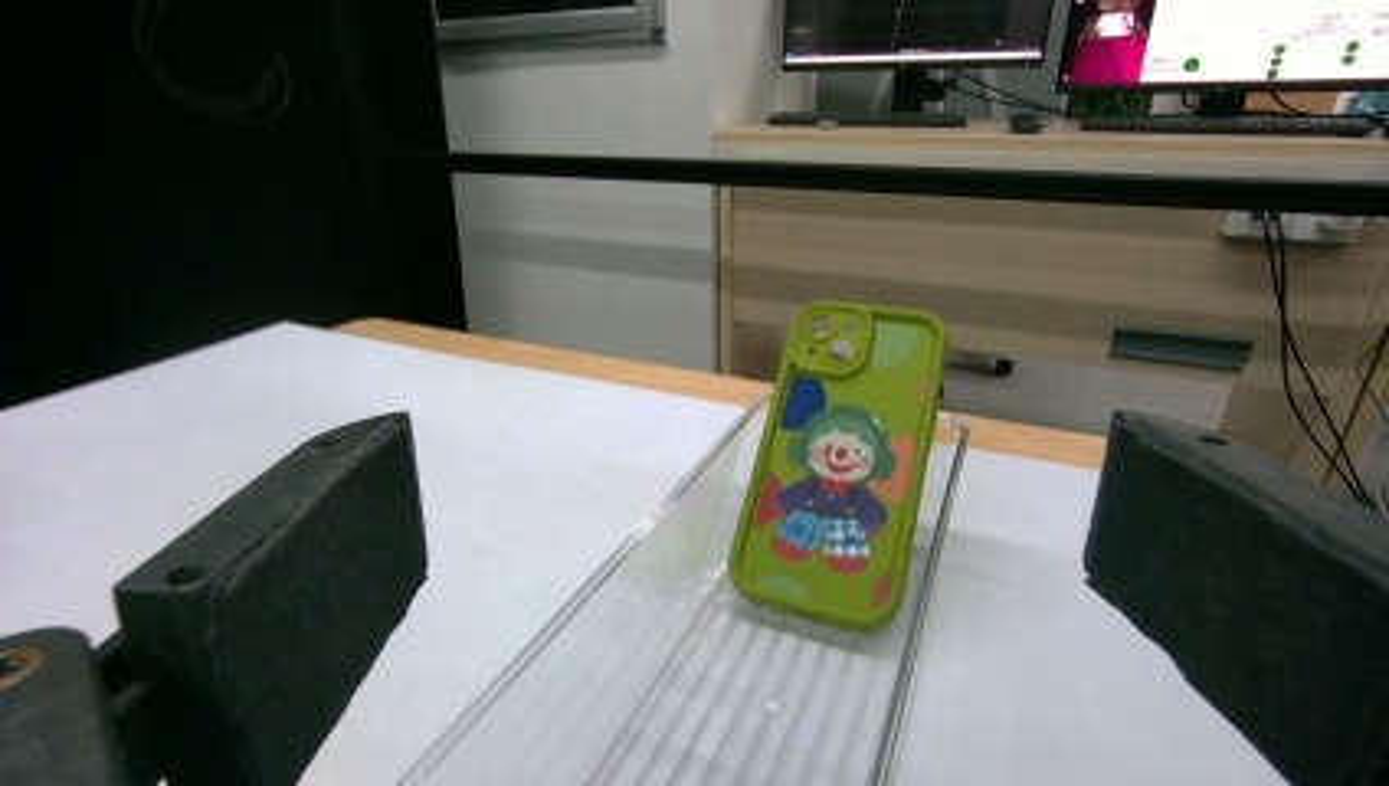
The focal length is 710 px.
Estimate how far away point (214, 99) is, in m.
1.36
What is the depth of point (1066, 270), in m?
1.33
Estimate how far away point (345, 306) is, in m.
1.68
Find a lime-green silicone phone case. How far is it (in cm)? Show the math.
Location: (827, 525)
Opposite edges: (809, 612), (870, 304)
Span in the image = √((870 − 809)² + (612 − 304)²) = 314 px
True span ≈ 15.1 cm
Distance from the camera = focal length × true span / span in the image = 710 × 15.1 / 314 = 34.1 cm
